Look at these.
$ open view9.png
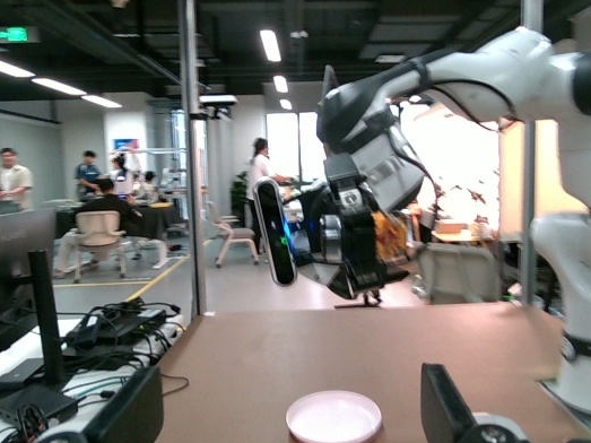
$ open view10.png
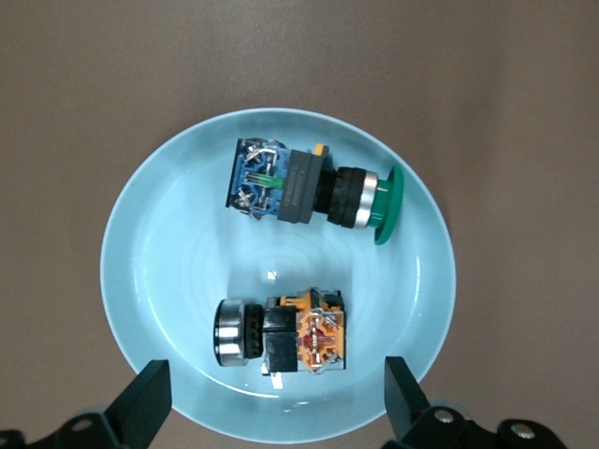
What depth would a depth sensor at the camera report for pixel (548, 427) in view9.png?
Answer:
About 31.7in
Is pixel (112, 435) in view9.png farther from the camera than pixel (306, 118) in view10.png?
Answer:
No
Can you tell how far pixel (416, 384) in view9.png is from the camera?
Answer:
About 39.6in
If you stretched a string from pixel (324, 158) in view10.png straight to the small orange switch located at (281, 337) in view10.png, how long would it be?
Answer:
About 3.5in
